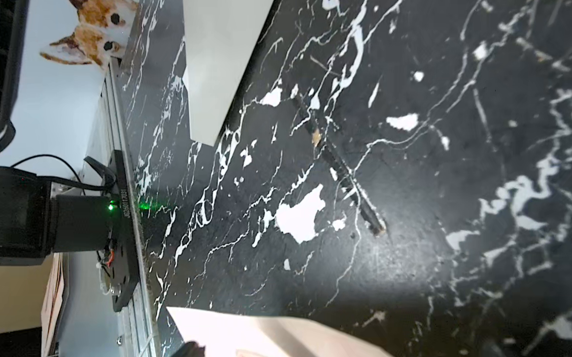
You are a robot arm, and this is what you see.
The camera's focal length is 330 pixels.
pixel (498,304) z-depth (centimetres) = 9.3
pixel (230,28) z distance from camera (centimetres) = 21.4
pixel (128,107) rearward offset from pixel (213,161) (centimetres) = 22.7
pixel (171,332)/pixel (425,311) closer to camera = pixel (425,311)
lens-to-pixel (458,348) distance (centimetres) = 10.3
Euclidean pixel (425,311)–pixel (171,332) (centimetres) = 25.0
